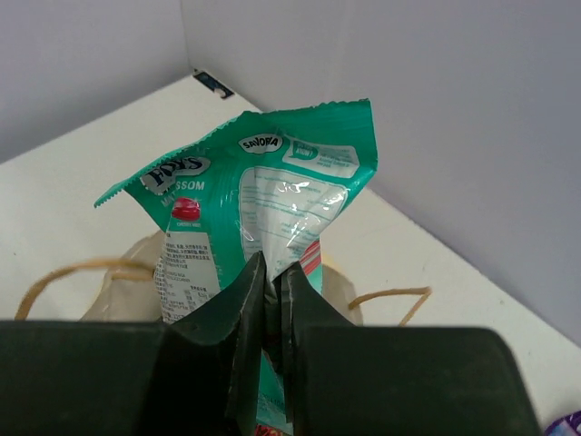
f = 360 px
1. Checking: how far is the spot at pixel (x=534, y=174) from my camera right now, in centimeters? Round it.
Approximately 46 centimeters.
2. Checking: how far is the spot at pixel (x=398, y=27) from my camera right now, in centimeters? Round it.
Approximately 47 centimeters.
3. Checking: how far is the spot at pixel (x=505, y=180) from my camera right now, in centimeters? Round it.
Approximately 49 centimeters.
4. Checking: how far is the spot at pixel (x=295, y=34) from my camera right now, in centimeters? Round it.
Approximately 60 centimeters.
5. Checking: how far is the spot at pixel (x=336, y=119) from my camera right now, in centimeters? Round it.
Approximately 13 centimeters.
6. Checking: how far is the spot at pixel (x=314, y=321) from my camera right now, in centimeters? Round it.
Approximately 8 centimeters.
